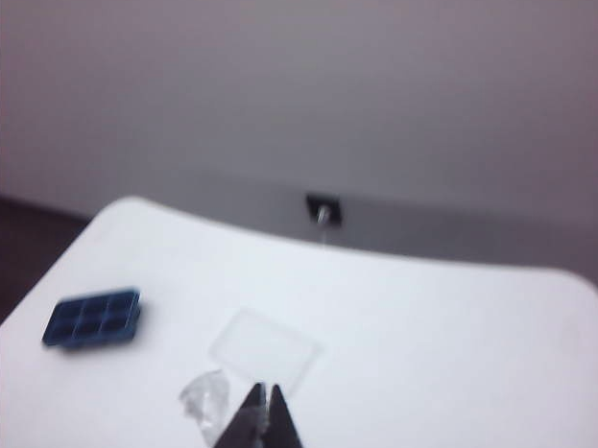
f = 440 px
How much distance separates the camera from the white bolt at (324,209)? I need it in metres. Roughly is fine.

1.05 m

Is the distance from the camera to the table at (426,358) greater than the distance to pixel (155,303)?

no

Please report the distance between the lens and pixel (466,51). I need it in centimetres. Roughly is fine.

64 cm

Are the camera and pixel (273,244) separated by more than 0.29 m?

yes

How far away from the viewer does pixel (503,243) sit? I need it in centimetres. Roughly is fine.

87 cm

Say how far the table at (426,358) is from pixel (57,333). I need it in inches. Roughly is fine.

17 in

